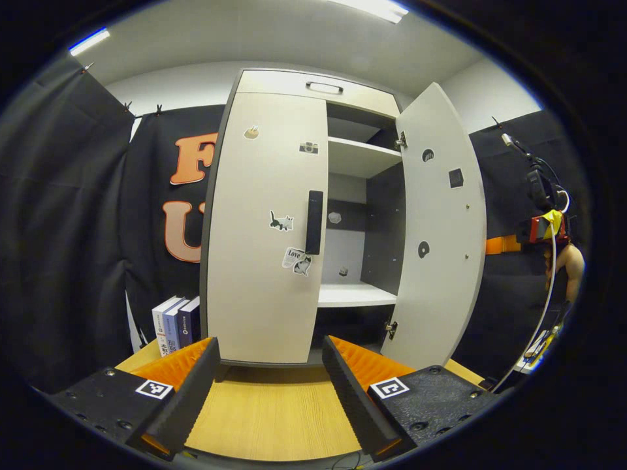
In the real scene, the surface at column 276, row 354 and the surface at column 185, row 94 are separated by 1.569 metres, point to point.
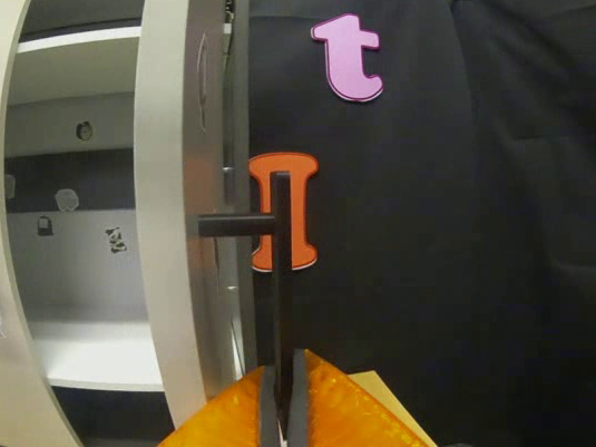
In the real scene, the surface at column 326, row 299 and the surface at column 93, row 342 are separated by 0.573 metres, point to point.
